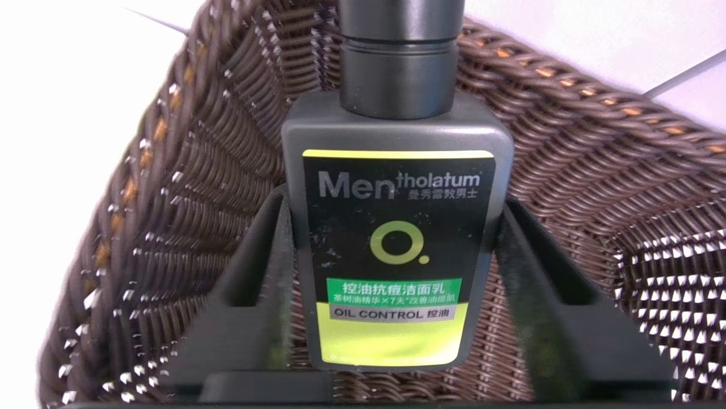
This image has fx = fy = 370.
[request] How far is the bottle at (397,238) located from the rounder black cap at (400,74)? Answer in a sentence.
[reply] The straight-line distance between the bottle at (397,238) and the rounder black cap at (400,74) is 49 millimeters.
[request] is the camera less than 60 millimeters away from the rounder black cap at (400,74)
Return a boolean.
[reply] False
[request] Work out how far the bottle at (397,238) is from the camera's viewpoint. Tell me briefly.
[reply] The depth of the bottle at (397,238) is 116 millimeters.
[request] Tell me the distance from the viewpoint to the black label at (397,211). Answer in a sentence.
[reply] The distance from the camera to the black label at (397,211) is 112 millimeters.
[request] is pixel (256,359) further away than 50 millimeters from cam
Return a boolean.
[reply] True
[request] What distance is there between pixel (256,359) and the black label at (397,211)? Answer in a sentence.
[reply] The segment joining pixel (256,359) and the black label at (397,211) has a length of 59 millimeters.
